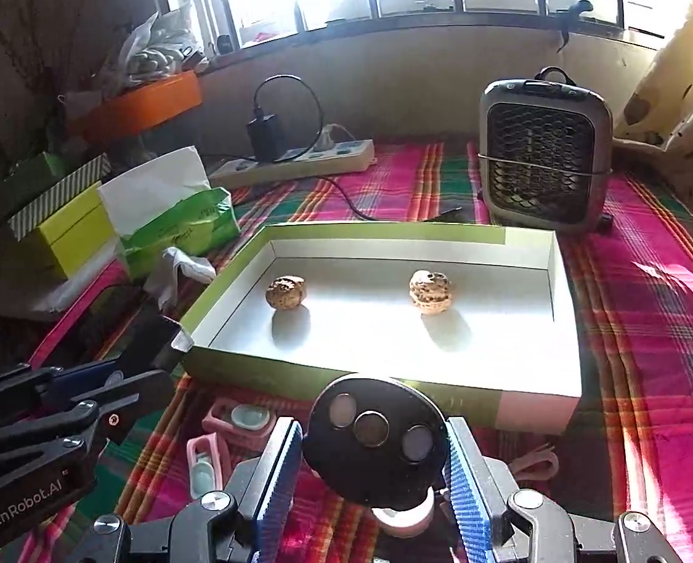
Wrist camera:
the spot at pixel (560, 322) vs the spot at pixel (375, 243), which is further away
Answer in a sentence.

My answer is the spot at pixel (375, 243).

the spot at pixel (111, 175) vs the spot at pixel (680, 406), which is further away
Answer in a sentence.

My answer is the spot at pixel (111, 175).

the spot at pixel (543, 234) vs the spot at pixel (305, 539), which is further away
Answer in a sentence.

My answer is the spot at pixel (543, 234).

